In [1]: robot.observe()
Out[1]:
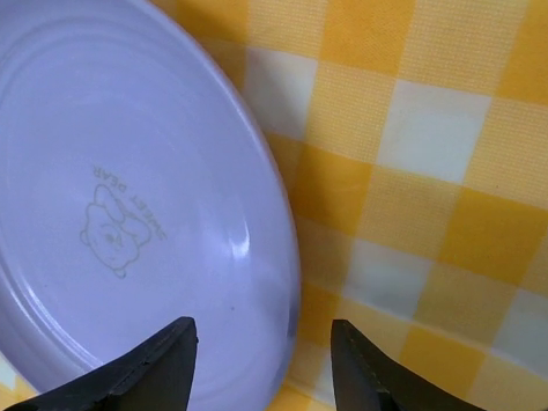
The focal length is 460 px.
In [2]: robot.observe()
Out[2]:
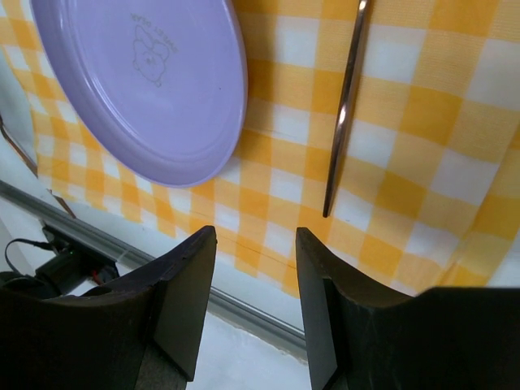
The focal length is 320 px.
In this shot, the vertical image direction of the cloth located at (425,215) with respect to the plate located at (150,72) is down.
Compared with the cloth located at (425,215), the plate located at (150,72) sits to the left in the photo.
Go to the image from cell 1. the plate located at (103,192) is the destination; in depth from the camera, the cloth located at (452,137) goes farther
